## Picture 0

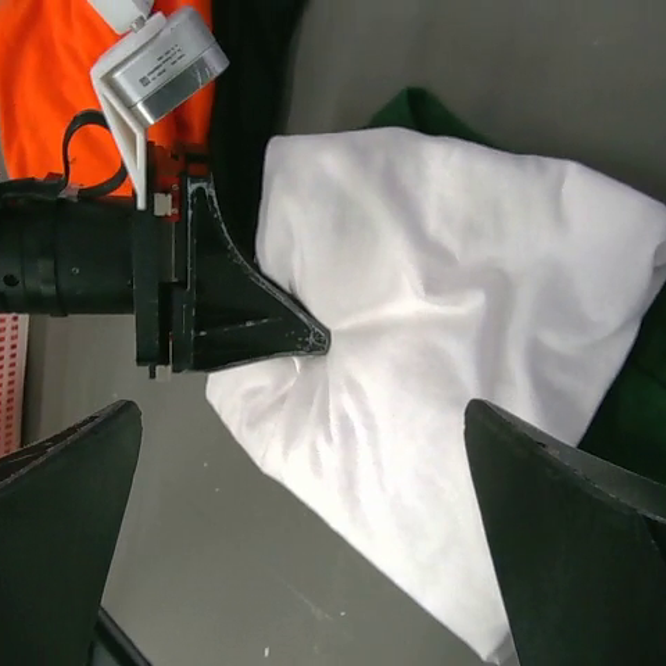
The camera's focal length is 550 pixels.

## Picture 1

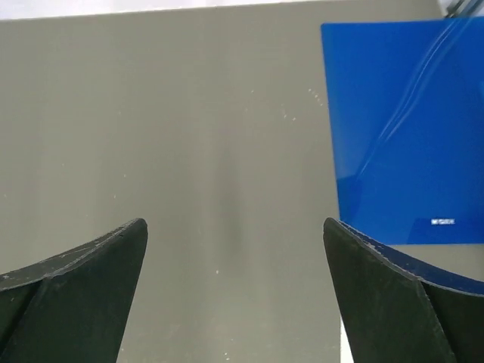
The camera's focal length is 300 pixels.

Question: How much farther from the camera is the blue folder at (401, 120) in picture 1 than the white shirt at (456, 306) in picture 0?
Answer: 14.5 cm

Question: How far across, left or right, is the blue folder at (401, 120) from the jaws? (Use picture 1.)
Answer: right 21.1 cm

